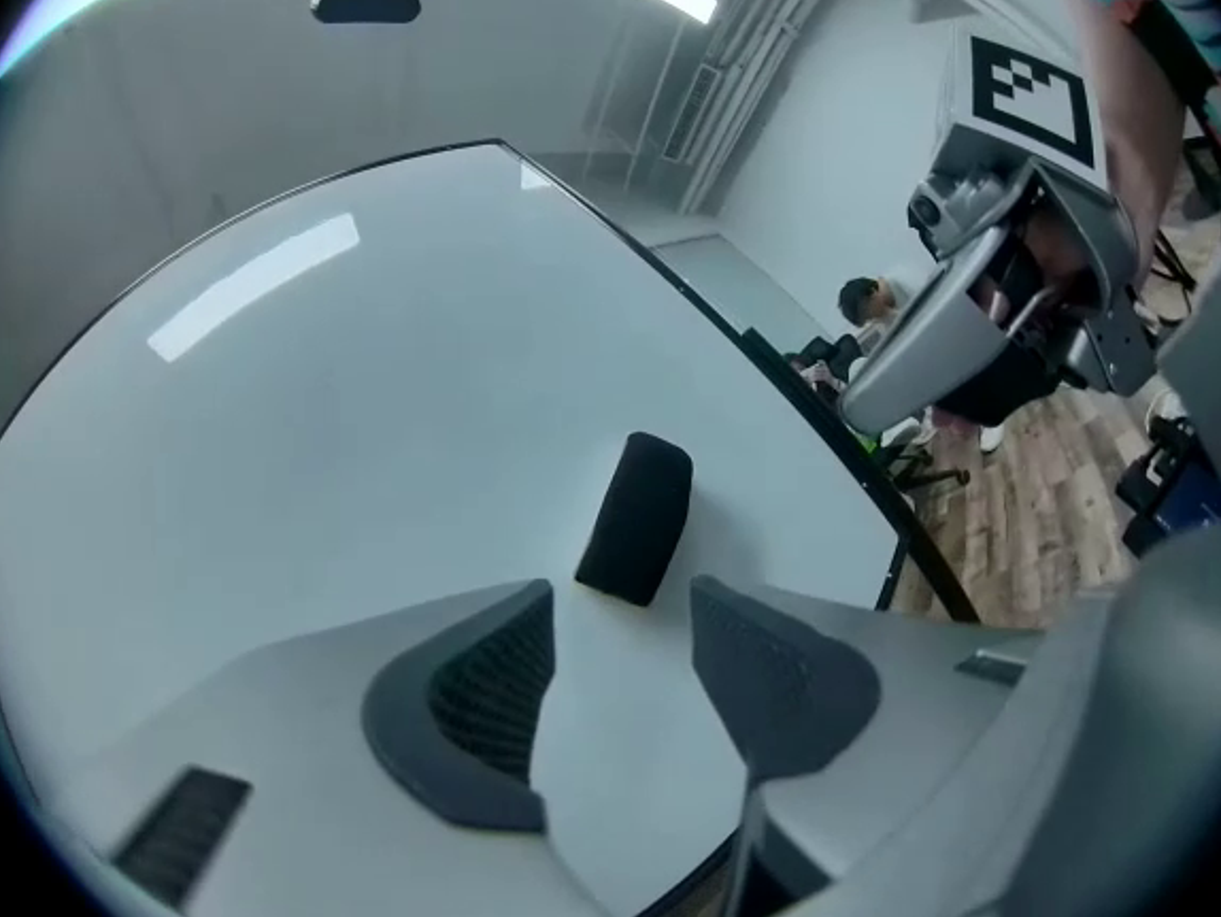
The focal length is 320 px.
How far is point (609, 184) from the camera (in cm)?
272.4
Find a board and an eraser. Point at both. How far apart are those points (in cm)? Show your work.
Board: pixel (332, 369), depth: about 19.8 cm
Eraser: pixel (637, 518), depth: about 18.8 cm
Difference in the image plane: about 25.6 cm
Depth difference = 19.8 - 18.8 = 1.0 cm
Straight-line distance = sqrt(difference in the image plane^2 + depth difference^2) = sqrt(25.6^2 + 1.0^2) = 25.6 cm
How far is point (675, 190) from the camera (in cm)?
284.2
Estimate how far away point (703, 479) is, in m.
0.256
